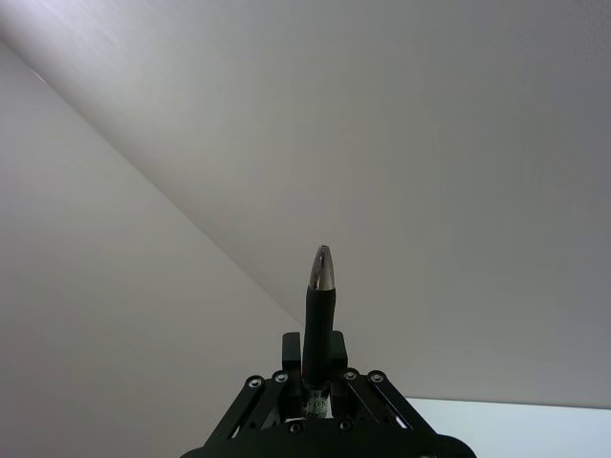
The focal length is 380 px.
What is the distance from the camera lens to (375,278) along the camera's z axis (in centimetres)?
46.4

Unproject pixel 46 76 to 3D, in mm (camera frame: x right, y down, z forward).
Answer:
(-565, -334, 811)

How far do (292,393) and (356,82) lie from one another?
0.222 metres

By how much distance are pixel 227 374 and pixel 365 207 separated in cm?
54.5

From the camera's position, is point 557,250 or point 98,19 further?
point 98,19

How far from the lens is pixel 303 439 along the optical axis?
9.9cm

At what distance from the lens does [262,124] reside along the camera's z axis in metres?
0.396

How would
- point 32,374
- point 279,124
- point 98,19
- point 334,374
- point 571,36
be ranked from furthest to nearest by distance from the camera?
point 32,374 > point 98,19 > point 279,124 > point 571,36 > point 334,374

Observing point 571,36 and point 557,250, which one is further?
point 557,250

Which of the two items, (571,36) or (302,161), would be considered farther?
(302,161)

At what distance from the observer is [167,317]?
2.510 feet

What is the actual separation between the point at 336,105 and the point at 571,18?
0.166 metres

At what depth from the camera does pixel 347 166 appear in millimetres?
352

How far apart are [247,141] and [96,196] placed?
533 mm

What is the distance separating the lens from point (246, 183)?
51.8 cm

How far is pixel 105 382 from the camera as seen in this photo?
2.253 feet

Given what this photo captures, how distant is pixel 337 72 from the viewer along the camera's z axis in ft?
0.927

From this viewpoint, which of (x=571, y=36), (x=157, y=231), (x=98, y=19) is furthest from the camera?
(x=157, y=231)

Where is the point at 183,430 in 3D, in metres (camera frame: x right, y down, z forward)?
(-0.229, 0.378, 0.699)

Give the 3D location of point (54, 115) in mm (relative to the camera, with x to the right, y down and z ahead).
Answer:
(-566, -257, 841)

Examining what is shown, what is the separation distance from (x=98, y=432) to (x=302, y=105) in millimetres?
674

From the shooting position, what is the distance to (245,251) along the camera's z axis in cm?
73.3

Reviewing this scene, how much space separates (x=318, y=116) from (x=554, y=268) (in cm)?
22.1
